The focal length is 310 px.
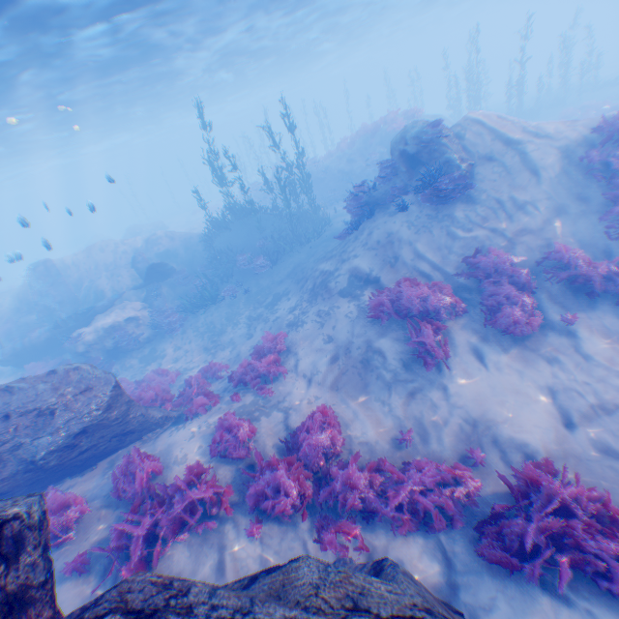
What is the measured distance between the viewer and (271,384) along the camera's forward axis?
964cm

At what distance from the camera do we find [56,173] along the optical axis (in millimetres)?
63188

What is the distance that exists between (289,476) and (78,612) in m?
3.43

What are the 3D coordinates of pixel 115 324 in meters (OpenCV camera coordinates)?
(-10.55, 0.82, 16.84)

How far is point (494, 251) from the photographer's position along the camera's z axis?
9.36 meters

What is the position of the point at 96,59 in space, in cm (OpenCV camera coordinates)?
(-1232, -1444, 1788)

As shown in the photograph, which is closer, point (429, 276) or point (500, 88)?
point (429, 276)

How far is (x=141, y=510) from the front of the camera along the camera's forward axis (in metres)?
6.05

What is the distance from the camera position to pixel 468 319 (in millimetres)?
8641

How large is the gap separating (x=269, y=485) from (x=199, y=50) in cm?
2901

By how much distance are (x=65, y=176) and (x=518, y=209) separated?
97.1 meters

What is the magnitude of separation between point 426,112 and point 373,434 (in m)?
73.1

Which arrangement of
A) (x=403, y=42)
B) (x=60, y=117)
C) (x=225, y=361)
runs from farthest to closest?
(x=403, y=42), (x=60, y=117), (x=225, y=361)

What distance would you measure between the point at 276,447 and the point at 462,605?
14.1ft

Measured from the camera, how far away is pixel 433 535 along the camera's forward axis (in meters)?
5.47

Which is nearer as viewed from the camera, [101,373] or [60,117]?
[101,373]

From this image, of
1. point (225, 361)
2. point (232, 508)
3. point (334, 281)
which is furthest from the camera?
point (225, 361)

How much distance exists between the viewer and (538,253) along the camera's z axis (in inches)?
354

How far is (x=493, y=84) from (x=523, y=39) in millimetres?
54162

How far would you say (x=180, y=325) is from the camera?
17.6 meters

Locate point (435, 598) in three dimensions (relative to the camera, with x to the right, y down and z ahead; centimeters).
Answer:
(171, 391, 419)

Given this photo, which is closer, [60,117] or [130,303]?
[130,303]

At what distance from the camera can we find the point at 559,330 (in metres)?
7.89
